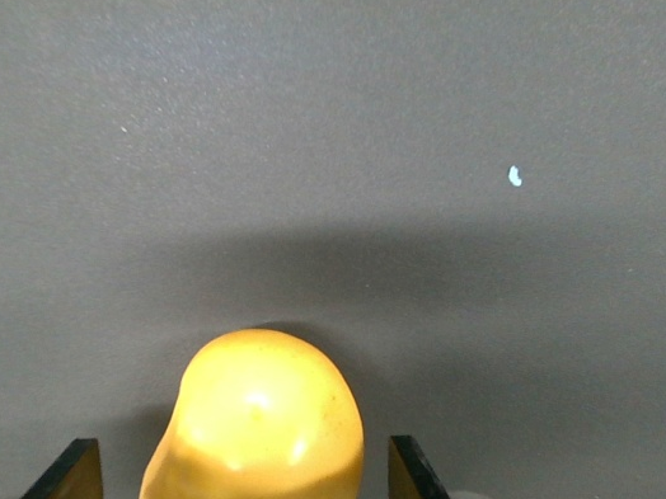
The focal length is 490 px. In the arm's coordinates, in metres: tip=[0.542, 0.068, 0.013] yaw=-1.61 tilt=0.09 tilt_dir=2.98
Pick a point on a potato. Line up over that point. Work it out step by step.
Potato: at (254, 461)
Going straight down, the gripper lands at: (246, 469)
Offset right in the picture ≈ 0.005 m
Offset up in the picture ≈ 0.020 m
Picture right, in the arm's axes = (cos(yaw), sin(yaw)) = (cos(-1.61), sin(-1.61)) = (-0.039, -0.999)
Picture up, in the arm's axes = (-sin(yaw), cos(yaw)) = (0.999, -0.039)
Move = offset right × picture right + offset up × picture up = 0.005 × (-0.039, -0.999) + 0.020 × (0.999, -0.039) = (0.020, -0.006) m
Goal = tip + move = (0.542, 0.068) + (0.020, -0.006) = (0.562, 0.062) m
Distance to move = √(0.020² + (-0.006)²) = 0.021 m
Lined up already (within 0.02 m)? 0.021 ≥ 0.02, so no
